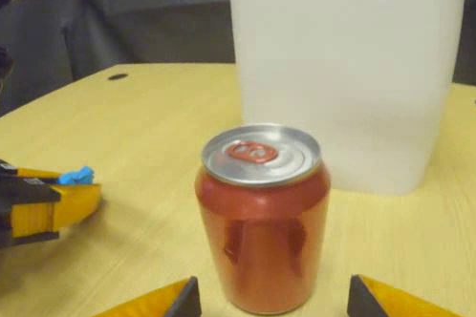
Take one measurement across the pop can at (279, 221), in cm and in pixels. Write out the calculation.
Physical size ≈ 5.7 cm
Edge pixels: (201, 209), (322, 229)
Size in pixels = √((322 − 201)² + (229 − 209)²) = 123 px
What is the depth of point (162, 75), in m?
0.681
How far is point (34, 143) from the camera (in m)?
0.378
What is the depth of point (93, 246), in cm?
21.0
